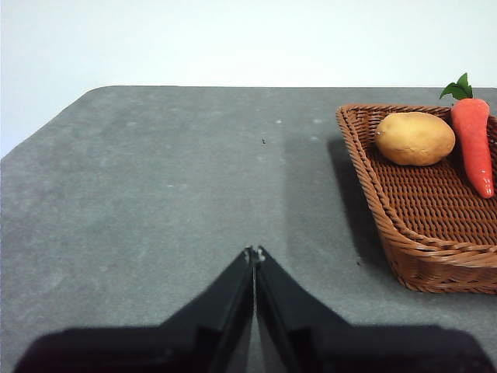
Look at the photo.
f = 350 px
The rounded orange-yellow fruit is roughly 0.061 meters across.
